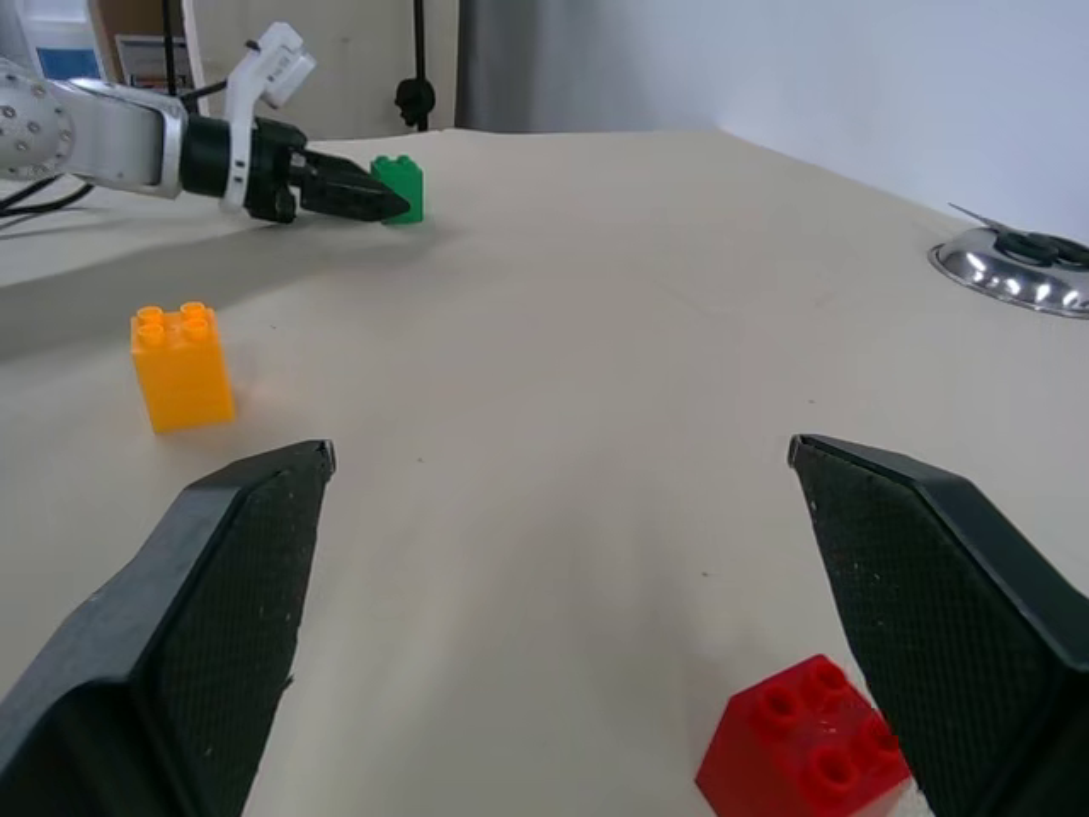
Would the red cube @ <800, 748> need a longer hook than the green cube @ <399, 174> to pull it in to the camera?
No
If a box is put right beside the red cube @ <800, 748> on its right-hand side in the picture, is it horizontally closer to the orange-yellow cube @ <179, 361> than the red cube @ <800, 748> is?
No
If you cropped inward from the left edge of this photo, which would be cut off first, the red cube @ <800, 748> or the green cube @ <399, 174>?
The green cube
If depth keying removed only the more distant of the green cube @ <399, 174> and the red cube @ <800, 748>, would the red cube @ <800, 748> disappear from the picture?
No
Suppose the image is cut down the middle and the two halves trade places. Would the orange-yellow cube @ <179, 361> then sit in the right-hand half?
Yes
